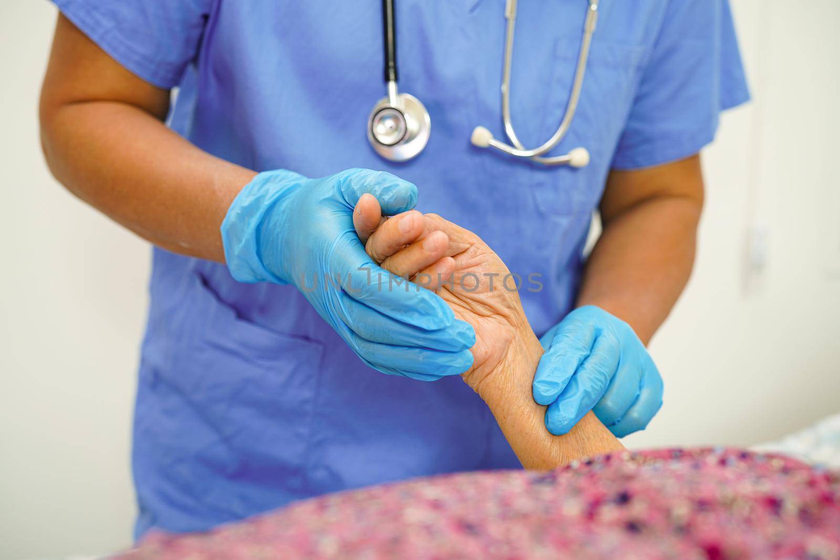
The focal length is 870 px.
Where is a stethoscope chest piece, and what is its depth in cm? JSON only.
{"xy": [399, 127], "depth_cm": 66.0}
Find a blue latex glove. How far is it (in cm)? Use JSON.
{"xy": [335, 252], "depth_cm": 58.8}
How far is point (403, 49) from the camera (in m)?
0.67
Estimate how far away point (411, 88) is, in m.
0.68
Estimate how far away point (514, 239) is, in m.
0.72
